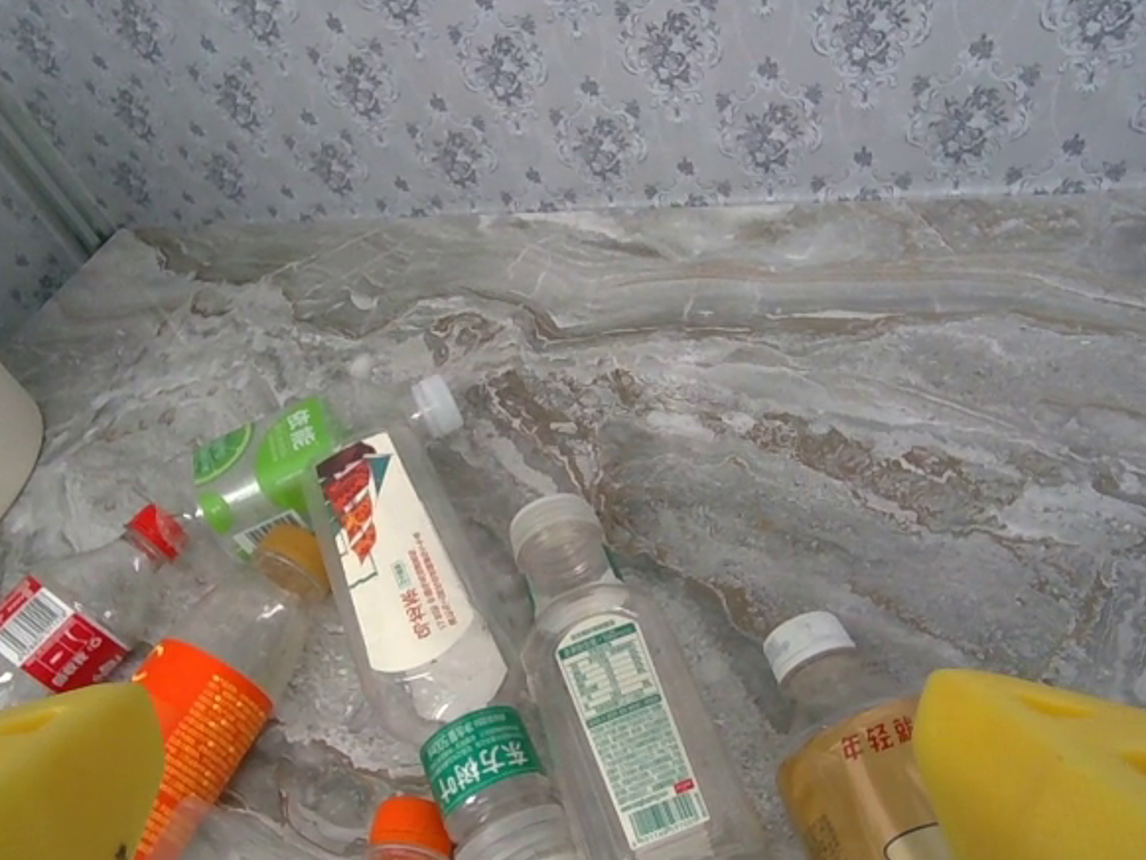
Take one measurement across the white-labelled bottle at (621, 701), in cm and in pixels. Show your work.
True span: about 5.5 cm
Edges: (542, 725), (693, 680)
Span in the image = sqrt((693 - 542)^2 + (725 - 680)^2) = 158 px
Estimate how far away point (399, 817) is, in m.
0.279
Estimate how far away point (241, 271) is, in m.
0.631
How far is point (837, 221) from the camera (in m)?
0.485
